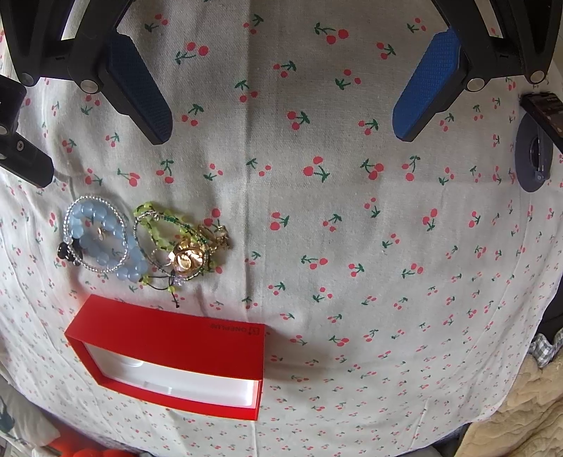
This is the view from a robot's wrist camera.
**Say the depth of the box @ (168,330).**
Looking through the camera, the box @ (168,330) is about 18.6 cm away.

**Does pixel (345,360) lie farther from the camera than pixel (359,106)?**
yep

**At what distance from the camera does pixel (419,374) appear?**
The distance between the lens and pixel (419,374) is 26.0 cm.

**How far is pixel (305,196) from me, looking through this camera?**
The estimated depth of pixel (305,196) from the camera is 15.9 cm.

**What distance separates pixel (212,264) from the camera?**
From the lens, pixel (212,264) is about 18.2 cm away.

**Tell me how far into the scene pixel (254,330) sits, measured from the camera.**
The z-distance from the camera to pixel (254,330) is 20.3 cm.

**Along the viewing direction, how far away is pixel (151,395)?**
In this image, the depth of pixel (151,395) is roughly 19.5 cm.

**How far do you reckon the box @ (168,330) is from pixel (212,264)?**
The Euclidean distance from the box @ (168,330) to pixel (212,264) measures 7.3 cm.

